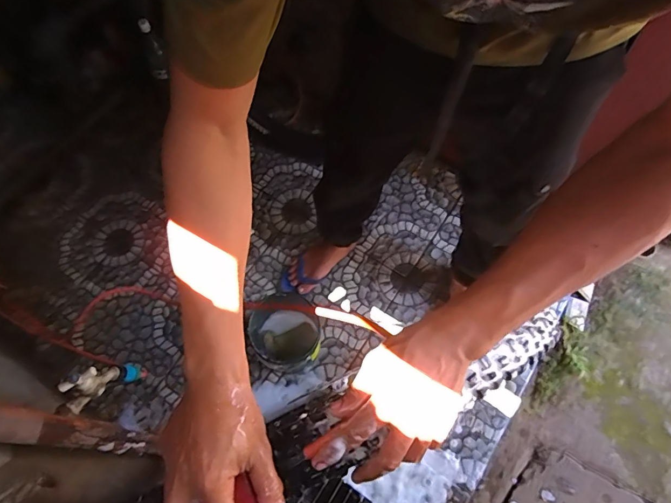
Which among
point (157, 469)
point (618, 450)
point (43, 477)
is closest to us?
point (43, 477)

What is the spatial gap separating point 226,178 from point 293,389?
2.722 ft

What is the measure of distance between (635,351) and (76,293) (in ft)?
5.130

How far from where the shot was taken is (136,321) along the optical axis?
1159 millimetres

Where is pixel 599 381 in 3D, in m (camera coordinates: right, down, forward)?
(0.675, 0.336, 1.124)

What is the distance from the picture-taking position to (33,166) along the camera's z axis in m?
1.350

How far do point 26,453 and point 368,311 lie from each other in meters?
0.832

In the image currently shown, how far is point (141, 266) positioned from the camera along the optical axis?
123.3 cm

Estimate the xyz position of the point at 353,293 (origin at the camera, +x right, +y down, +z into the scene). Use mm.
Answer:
(50, 122, 1205)

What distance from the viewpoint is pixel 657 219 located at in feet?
1.089

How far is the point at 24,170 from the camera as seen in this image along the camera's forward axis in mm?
1350

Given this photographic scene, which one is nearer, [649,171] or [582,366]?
[649,171]

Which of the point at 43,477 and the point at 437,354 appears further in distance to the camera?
the point at 43,477

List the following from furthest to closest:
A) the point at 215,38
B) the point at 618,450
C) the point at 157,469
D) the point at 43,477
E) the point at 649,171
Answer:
the point at 618,450 → the point at 157,469 → the point at 43,477 → the point at 649,171 → the point at 215,38

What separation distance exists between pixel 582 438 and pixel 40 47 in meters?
1.915

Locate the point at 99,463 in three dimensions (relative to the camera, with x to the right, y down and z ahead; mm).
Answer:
(-421, 379, 710)

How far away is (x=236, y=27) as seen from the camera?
0.918 feet

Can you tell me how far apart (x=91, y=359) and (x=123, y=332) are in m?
0.104

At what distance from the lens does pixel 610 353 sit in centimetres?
116.0

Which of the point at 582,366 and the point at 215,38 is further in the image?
the point at 582,366

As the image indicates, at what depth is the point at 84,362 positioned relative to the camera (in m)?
1.112

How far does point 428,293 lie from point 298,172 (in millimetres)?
556

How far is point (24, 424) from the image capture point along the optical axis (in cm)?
47.1
